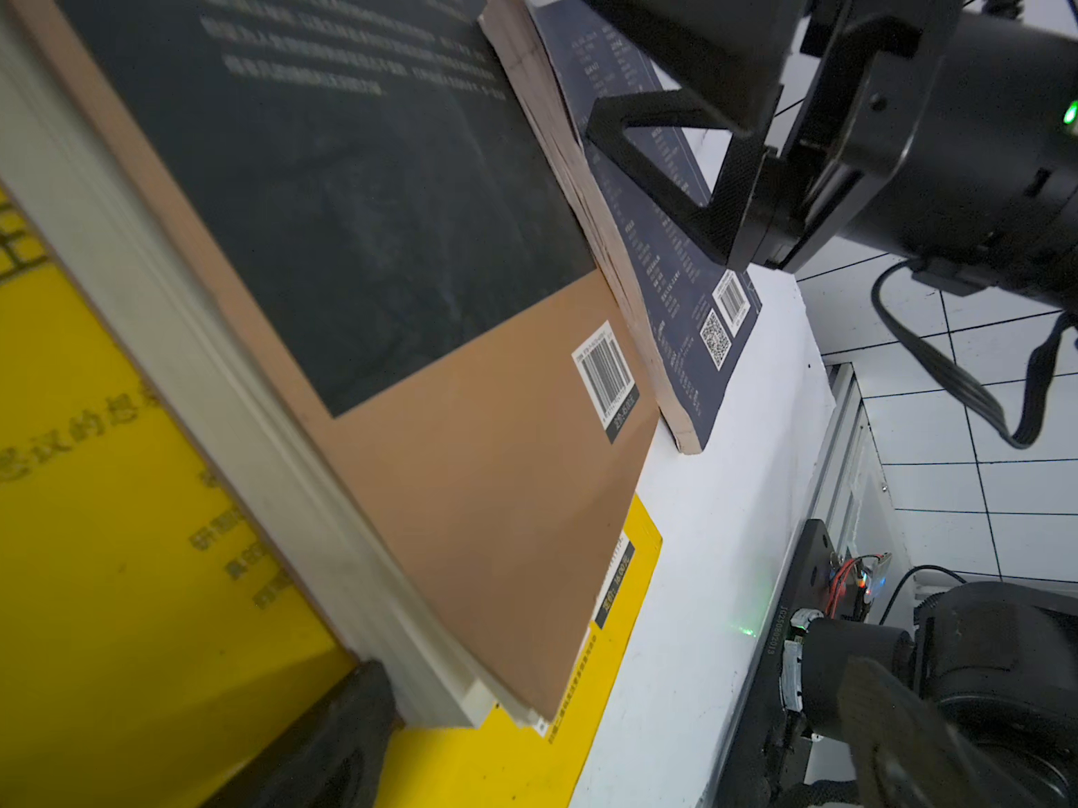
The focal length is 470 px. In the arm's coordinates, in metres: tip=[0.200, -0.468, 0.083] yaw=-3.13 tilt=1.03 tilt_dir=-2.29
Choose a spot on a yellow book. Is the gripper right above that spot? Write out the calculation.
Yellow book: at (60, 504)
Where the gripper would land: (543, 663)
Offset right in the image ≈ -0.080 m
Offset up in the image ≈ 0.032 m
Image right, in the arm's axes = (cos(yaw), sin(yaw)) = (cos(-3.13), sin(-3.13)) = (-1.000, -0.012)
Image up, in the arm's axes = (-sin(yaw), cos(yaw)) = (0.012, -1.000)
Move = offset right × image right + offset up × image up = -0.080 × (-1.000, -0.012) + 0.032 × (0.012, -1.000) = (0.080, -0.031) m
New position = tip + move = (0.200, -0.468) + (0.080, -0.031) = (0.280, -0.499) m
Length of the move = √(0.080² + (-0.031)²) = 0.086 m
Lined up (within 0.02 m)? 0.086 ≥ 0.02, so no
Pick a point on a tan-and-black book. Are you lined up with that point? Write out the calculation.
Tan-and-black book: at (421, 289)
Where the gripper would land: (543, 663)
Offset right in the image ≈ -0.034 m
Offset up in the image ≈ 0.077 m
Image right, in the arm's axes = (cos(yaw), sin(yaw)) = (cos(-3.13), sin(-3.13)) = (-1.000, -0.012)
Image up, in the arm's axes = (-sin(yaw), cos(yaw)) = (0.012, -1.000)
Move = offset right × image right + offset up × image up = -0.034 × (-1.000, -0.012) + 0.077 × (0.012, -1.000) = (0.035, -0.077) m
New position = tip + move = (0.200, -0.468) + (0.035, -0.077) = (0.235, -0.545) m
Length of the move = √(0.035² + (-0.077)²) = 0.085 m
Lined up (within 0.02 m)? 0.085 ≥ 0.02, so no
